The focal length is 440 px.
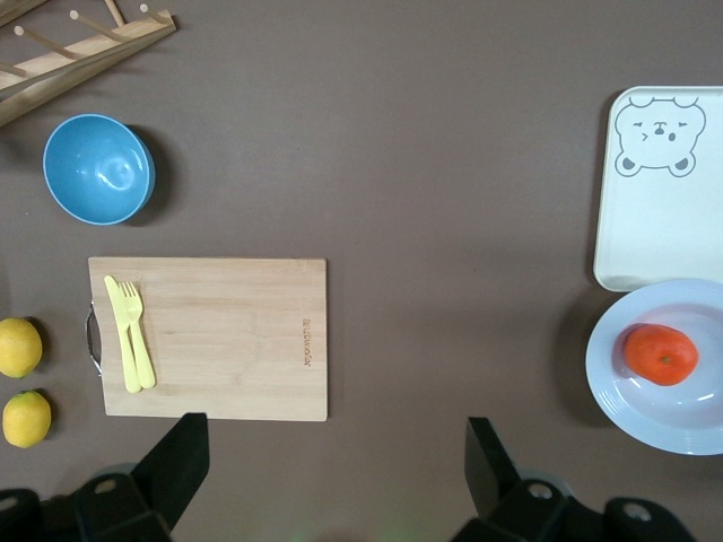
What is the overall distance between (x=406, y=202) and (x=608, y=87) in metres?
0.297

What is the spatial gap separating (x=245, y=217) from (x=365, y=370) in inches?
10.81

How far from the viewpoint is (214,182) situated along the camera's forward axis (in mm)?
590

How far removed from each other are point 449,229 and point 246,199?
277mm

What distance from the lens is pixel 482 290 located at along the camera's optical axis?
61.1 cm

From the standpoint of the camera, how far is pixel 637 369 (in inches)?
22.91

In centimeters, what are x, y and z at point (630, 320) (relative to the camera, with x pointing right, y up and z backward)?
(36.4, -6.0, -59.4)

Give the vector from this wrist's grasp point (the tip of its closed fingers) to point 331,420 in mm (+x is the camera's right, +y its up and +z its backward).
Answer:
(-39, -153, -485)

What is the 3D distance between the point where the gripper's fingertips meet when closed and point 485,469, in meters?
0.061

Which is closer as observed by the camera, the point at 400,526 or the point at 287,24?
the point at 287,24

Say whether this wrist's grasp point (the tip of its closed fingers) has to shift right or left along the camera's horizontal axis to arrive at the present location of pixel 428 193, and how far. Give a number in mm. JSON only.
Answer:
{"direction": "right", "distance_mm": 96}

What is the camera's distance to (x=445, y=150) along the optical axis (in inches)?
22.70

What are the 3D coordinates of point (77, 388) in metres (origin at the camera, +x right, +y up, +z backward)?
(-0.430, -0.169, -0.649)

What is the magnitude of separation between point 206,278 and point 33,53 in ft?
1.195

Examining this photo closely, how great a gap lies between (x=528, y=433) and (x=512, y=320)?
7.02 inches

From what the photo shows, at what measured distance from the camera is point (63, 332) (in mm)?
634

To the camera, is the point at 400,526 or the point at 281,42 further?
the point at 400,526

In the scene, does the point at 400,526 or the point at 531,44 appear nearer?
the point at 531,44

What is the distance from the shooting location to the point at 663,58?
1.806ft

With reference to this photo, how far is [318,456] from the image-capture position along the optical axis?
0.661 meters

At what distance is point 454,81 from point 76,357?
660 millimetres

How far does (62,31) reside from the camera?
0.564 meters

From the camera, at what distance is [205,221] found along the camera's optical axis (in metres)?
0.600

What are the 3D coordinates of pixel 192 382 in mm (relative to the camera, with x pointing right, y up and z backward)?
(-250, -154, -633)

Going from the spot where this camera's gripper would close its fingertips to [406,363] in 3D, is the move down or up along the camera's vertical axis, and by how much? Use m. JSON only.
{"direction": "down", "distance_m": 0.063}
